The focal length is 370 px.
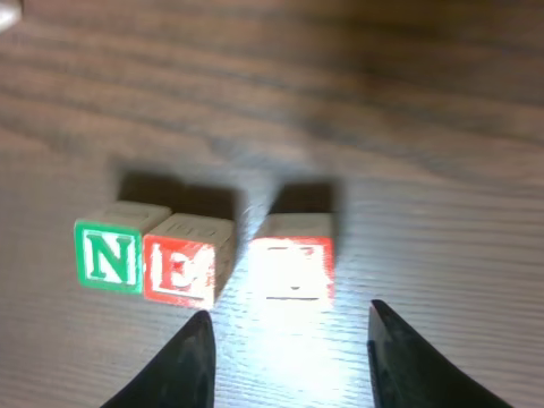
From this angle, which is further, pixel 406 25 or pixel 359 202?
pixel 359 202

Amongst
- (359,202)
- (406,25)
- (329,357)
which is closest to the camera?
(406,25)

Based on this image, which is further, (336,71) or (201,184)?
(201,184)

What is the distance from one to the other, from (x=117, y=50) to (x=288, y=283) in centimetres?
12.4

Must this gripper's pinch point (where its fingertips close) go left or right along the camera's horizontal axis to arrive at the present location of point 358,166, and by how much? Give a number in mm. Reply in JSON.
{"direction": "right", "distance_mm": 35}

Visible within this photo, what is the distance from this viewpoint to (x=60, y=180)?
0.182 meters

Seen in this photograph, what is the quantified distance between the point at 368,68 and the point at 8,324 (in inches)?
9.30

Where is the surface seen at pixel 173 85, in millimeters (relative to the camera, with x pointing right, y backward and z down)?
(-43, -161, -52)

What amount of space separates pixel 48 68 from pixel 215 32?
8.1 cm

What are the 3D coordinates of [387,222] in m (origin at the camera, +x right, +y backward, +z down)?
(0.051, -0.160, 0.008)

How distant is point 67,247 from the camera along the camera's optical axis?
19.2 centimetres

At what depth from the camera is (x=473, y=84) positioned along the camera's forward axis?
0.141 m

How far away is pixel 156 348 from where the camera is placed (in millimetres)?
200

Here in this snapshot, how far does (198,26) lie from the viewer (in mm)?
152

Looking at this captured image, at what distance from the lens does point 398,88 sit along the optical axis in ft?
0.477

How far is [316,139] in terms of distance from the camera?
156 millimetres

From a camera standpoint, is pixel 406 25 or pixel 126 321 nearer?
pixel 406 25

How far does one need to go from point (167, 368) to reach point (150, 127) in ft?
0.409

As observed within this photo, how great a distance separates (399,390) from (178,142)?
133 millimetres

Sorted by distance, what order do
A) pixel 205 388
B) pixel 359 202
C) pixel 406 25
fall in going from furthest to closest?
pixel 359 202 → pixel 406 25 → pixel 205 388

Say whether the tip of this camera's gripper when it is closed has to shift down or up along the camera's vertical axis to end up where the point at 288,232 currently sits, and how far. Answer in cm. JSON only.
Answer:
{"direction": "up", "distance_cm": 2.3}

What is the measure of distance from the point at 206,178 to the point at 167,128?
28mm

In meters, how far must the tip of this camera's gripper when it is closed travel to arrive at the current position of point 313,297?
0.049

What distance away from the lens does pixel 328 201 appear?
0.533ft

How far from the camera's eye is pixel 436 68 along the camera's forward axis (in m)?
0.141

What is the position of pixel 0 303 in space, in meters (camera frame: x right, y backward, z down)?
(-0.153, -0.210, 0.056)

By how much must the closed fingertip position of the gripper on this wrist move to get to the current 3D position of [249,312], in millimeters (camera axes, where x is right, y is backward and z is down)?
(-13, -89, 20)
